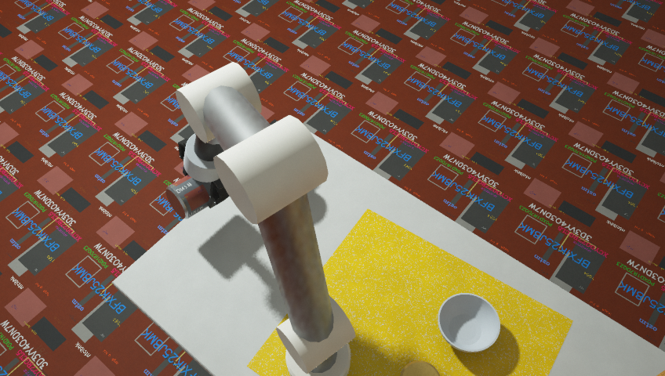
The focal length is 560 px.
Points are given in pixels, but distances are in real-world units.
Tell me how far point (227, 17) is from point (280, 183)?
2172mm

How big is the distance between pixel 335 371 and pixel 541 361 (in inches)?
14.82

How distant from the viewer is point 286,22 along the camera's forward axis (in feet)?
8.386

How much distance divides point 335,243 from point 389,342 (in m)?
0.236

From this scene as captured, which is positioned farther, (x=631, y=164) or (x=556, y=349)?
(x=631, y=164)

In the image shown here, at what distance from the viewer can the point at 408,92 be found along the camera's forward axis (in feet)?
7.505

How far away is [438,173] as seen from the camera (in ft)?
6.712

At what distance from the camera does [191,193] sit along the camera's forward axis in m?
1.082

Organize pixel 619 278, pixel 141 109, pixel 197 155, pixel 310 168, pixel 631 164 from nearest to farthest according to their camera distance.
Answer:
1. pixel 310 168
2. pixel 197 155
3. pixel 619 278
4. pixel 631 164
5. pixel 141 109

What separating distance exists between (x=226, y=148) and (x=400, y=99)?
1657 millimetres

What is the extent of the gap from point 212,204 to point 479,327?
1.834 ft

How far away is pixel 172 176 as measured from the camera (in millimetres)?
2056

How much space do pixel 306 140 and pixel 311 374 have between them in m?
0.527

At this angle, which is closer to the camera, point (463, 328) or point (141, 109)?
point (463, 328)

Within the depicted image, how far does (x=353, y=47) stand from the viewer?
245.0cm

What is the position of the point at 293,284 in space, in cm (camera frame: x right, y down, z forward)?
(-5.2, 12.9, 75.2)

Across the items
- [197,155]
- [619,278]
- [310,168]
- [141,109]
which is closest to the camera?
[310,168]

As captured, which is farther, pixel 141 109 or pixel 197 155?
pixel 141 109

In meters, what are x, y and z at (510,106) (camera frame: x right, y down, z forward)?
(0.707, -0.325, 2.233)

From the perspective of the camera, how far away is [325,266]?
114.0 centimetres

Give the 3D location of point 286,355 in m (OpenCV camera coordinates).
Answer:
(-0.082, 0.298, 1.003)

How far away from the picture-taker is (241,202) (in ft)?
2.049

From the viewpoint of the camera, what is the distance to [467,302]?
1.066 metres
